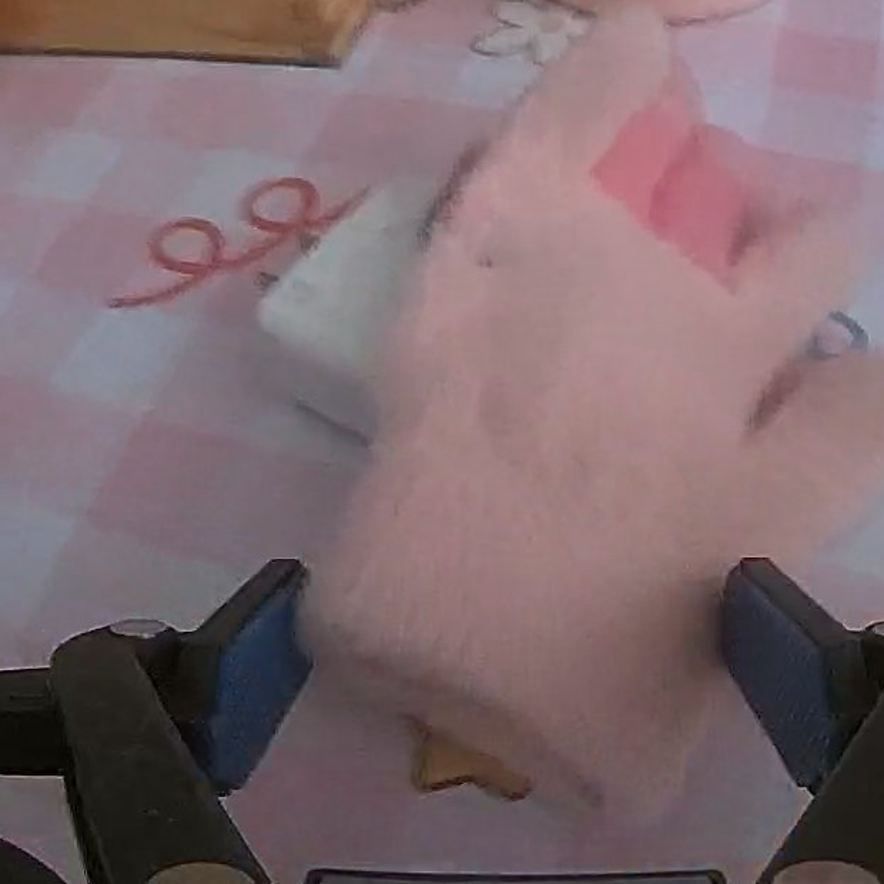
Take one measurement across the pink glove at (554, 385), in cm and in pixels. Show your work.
True size ≈ 7.8 cm
Endpoints: (407, 285), (803, 556)
Size in pixels = √((803 - 407)² + (556 - 285)²) = 480 px
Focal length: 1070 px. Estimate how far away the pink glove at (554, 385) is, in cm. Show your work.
Depth = focal length × true size / size in pixels = 1070 × 7.8 / 480 = 17.4 cm
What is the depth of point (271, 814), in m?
0.152
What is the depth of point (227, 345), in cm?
21.5
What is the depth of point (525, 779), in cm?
14.9
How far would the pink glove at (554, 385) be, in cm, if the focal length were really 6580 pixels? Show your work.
Depth = focal length × true size / size in pixels = 6580 × 7.8 / 480 = 106.9 cm
